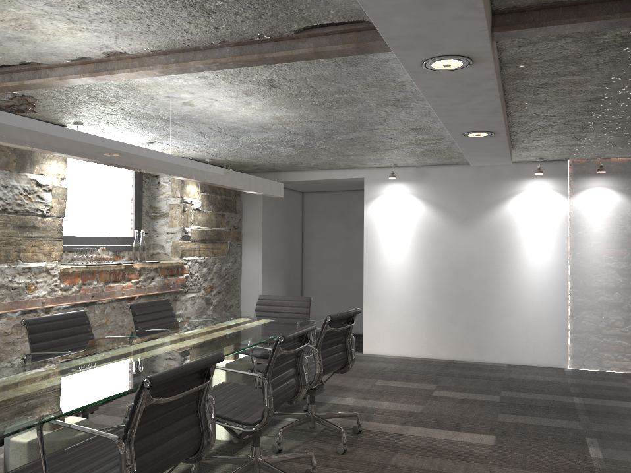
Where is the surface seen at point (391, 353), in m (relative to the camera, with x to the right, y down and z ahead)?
(0.87, 1.33, 6.64)

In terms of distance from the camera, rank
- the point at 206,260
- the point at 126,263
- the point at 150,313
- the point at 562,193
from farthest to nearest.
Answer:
1. the point at 206,260
2. the point at 562,193
3. the point at 126,263
4. the point at 150,313

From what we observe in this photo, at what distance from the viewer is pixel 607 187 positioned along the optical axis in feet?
10.1

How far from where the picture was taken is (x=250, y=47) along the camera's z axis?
102 inches

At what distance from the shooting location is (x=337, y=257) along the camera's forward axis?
831cm

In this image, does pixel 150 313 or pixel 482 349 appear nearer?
pixel 150 313

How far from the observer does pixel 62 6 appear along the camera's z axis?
2.21 m

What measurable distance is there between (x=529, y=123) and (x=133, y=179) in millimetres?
3774

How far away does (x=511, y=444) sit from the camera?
3693 millimetres

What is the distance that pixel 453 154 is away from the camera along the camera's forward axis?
5.76 metres

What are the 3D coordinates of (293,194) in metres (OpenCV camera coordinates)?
(-0.31, -0.59, 8.15)

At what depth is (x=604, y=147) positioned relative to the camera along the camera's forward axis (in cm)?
320

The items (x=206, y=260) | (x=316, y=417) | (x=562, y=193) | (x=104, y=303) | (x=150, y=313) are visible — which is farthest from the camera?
(x=206, y=260)

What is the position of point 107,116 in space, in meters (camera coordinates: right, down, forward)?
(-1.47, -0.85, 4.13)

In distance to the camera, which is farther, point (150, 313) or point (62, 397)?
point (150, 313)

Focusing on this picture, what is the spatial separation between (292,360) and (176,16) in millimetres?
1756

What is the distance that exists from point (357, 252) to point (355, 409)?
3.91 metres

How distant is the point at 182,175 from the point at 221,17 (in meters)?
1.18

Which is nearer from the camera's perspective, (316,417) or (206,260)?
(316,417)

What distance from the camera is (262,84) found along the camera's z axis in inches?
129

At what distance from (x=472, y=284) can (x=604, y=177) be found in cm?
327

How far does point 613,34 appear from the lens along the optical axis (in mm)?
2457

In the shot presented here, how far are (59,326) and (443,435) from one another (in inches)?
98.9
